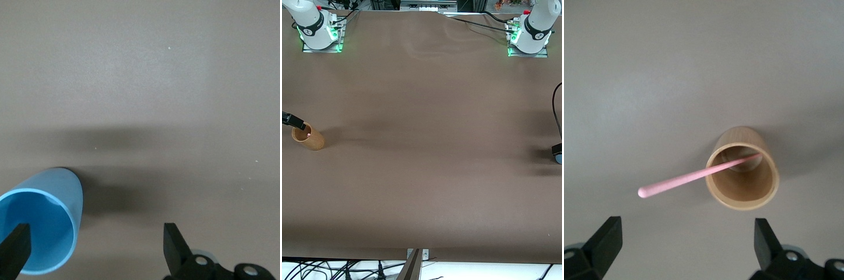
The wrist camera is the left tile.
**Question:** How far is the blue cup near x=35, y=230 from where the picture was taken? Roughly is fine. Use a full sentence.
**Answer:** Along the camera's viewing axis, the blue cup near x=35, y=230 is 9 in out.

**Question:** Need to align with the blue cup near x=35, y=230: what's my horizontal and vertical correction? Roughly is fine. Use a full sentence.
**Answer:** The lateral and vertical move bringing the gripper in line with the blue cup near x=35, y=230 is 3 in left and 1 in down.

